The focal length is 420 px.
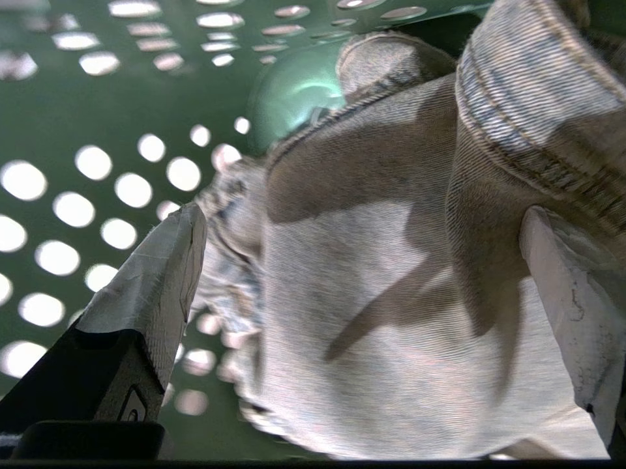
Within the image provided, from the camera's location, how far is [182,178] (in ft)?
0.834

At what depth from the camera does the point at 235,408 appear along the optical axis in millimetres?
269

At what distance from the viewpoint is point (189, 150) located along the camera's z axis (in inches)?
9.95

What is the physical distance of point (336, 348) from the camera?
0.155 meters

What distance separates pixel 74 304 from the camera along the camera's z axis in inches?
8.66

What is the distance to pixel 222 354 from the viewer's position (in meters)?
0.277
